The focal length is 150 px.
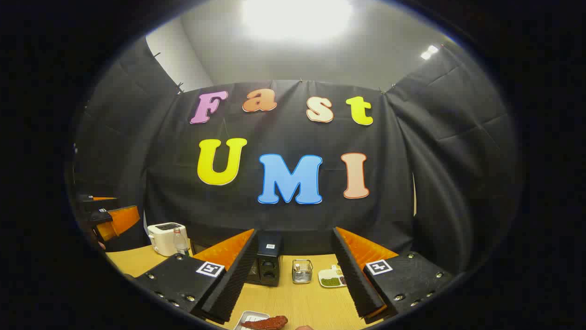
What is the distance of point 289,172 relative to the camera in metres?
0.804

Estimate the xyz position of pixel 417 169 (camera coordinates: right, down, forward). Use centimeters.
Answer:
(78.0, 2.7, 69.3)

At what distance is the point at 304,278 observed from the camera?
0.396 m

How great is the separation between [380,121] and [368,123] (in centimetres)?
12.2

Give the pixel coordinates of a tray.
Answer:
(247, 321)

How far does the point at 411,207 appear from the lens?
0.684 metres

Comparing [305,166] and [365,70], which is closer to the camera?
[305,166]

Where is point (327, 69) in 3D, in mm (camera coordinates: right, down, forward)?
(499, -1571, 1700)

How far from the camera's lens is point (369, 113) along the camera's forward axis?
3.110 ft

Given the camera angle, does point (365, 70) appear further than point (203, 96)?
Yes

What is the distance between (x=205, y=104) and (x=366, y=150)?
1.207 metres

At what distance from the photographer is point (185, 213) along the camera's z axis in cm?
69.9

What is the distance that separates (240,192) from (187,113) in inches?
31.95

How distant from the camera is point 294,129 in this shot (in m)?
0.879

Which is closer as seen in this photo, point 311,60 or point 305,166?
point 305,166

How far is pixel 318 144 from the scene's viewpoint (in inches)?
33.76

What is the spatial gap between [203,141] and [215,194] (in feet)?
1.303

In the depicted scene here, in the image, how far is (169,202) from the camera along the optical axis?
686 millimetres
